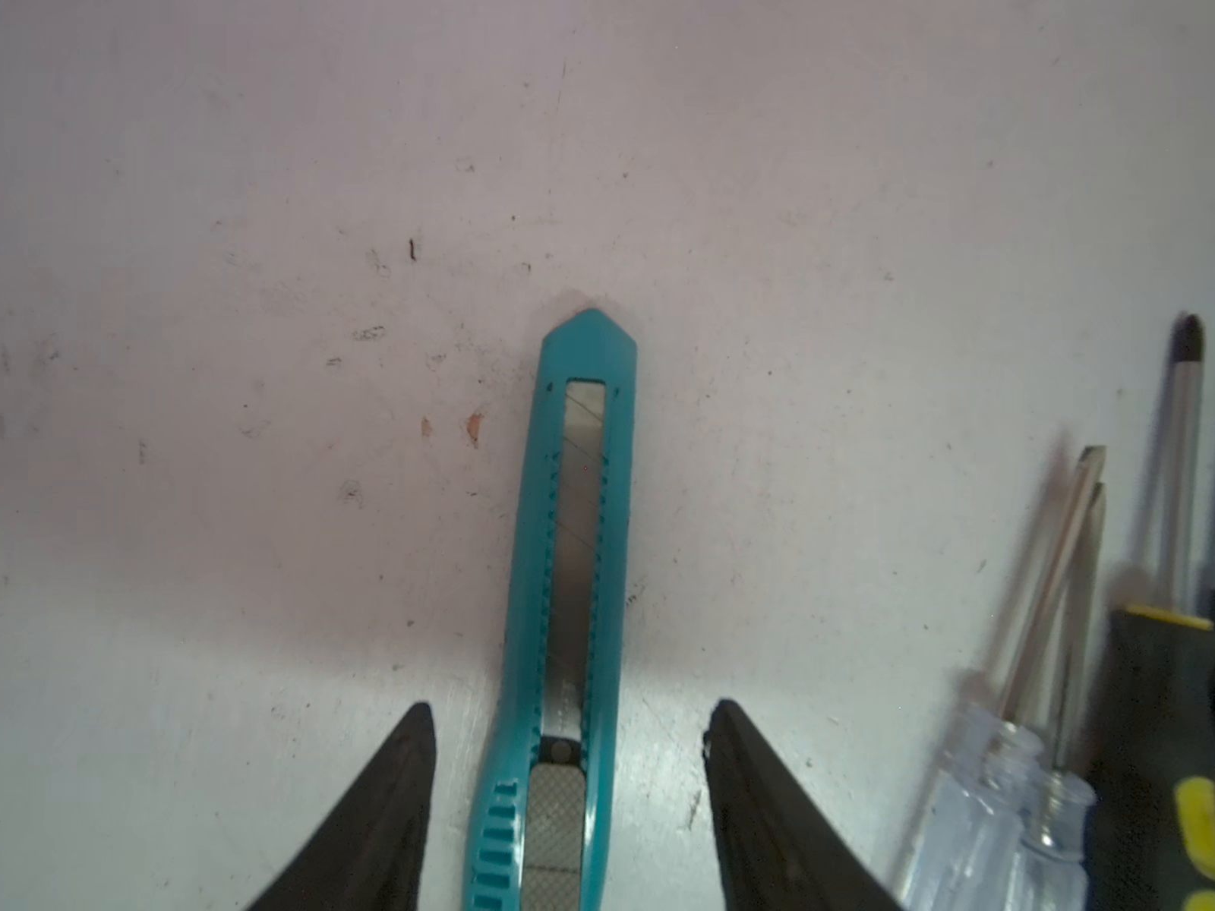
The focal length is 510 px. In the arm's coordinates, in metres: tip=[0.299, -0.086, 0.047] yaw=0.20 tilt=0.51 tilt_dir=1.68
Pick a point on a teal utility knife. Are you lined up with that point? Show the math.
Teal utility knife: pixel (544, 795)
Where the gripper would land: (555, 677)
Offset right in the image ~ -0.003 m
Offset up in the image ~ -0.025 m
Image right, in the arm's axes = (cos(yaw), sin(yaw)) = (cos(0.20), sin(0.20)) = (0.980, 0.199)
Image up, in the arm's axes = (-sin(yaw), cos(yaw)) = (-0.199, 0.980)
Move = offset right * image right + offset up * image up = -0.003 * (0.980, 0.199) + (-0.025) * (-0.199, 0.980) = (0.002, -0.025) m
New position = tip + move = (0.299, -0.086) + (0.002, -0.025) = (0.301, -0.111) m
Distance to move = sqrt(0.002**2 + (-0.025)**2) = 0.025 m
Lined up (within 0.02 m)? 0.025 >= 0.02, so no
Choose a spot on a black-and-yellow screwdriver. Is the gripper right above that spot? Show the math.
Black-and-yellow screwdriver: pixel (1157, 843)
Where the gripper would land: (555, 677)
Offset right in the image ~ 0.140 m
Offset up in the image ~ -0.034 m
Image right, in the arm's axes = (cos(yaw), sin(yaw)) = (cos(0.20), sin(0.20)) = (0.980, 0.199)
Image up, in the arm's axes = (-sin(yaw), cos(yaw)) = (-0.199, 0.980)
Move = offset right * image right + offset up * image up = 0.140 * (0.980, 0.199) + (-0.034) * (-0.199, 0.980) = (0.144, -0.005) m
New position = tip + move = (0.299, -0.086) + (0.144, -0.005) = (0.443, -0.091) m
Distance to move = sqrt(0.144**2 + (-0.005)**2) = 0.144 m
Lined up (within 0.02 m)? 0.144 >= 0.02, so no
